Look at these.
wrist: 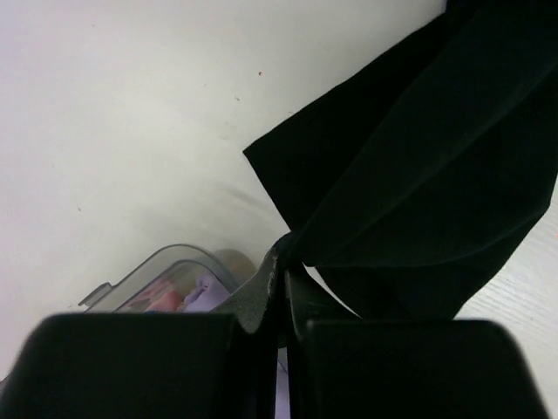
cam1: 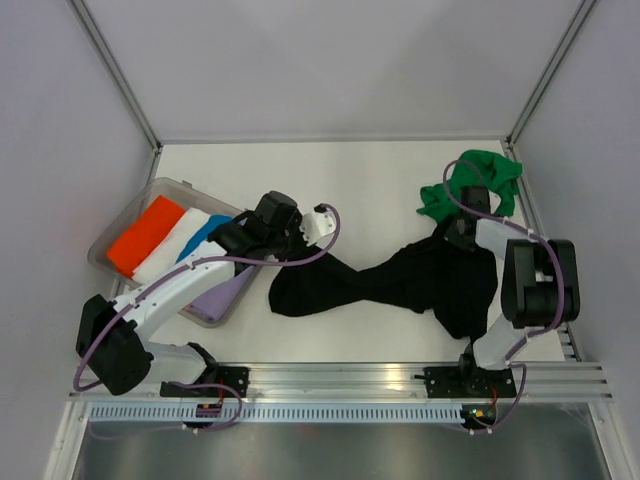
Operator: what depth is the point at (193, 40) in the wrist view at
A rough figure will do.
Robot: ~303 millimetres
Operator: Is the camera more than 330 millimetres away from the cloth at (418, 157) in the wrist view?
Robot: No
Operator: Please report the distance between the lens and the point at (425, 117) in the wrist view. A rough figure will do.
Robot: ~232 millimetres
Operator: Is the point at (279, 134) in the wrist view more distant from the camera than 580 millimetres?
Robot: No
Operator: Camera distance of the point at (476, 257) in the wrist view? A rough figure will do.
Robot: ~257 millimetres
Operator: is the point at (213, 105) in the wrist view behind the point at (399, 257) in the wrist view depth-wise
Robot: Yes
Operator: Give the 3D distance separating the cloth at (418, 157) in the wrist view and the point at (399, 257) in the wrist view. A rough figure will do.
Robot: ~75 millimetres
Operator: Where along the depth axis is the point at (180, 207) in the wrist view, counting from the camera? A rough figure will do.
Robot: ~341 millimetres
